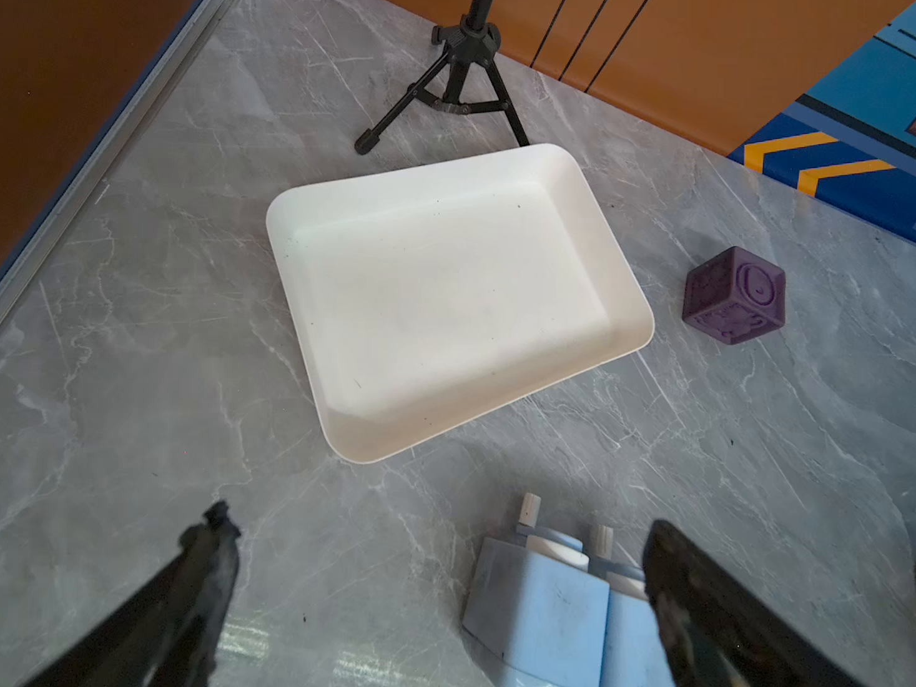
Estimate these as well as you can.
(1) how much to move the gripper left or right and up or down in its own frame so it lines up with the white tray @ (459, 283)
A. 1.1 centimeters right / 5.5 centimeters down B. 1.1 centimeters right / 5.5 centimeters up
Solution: A
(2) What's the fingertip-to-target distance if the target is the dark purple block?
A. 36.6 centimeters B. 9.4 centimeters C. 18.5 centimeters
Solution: A
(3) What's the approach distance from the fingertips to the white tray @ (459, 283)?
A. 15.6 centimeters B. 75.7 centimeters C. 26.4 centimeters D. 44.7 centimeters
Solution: C
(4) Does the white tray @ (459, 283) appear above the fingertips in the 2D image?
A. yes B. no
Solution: A
